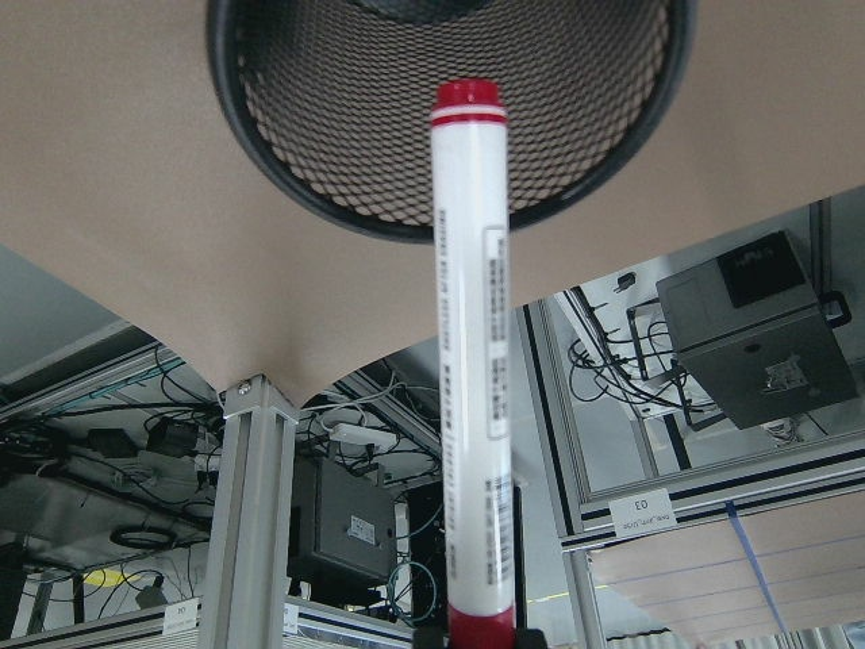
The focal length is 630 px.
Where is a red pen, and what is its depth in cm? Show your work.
Pixel: (469, 364)
Edge pixels: (440, 365), (508, 363)
Size in the image = sqrt((508 - 440)**2 + (365 - 363)**2) = 68 px
True size ~ 1.4 cm
Distance = focal length * true size / size in the image = 630 * 1.4 / 68 = 13.0 cm
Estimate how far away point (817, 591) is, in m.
1.279
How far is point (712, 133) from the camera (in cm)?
27.0
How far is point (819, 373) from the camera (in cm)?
153.2
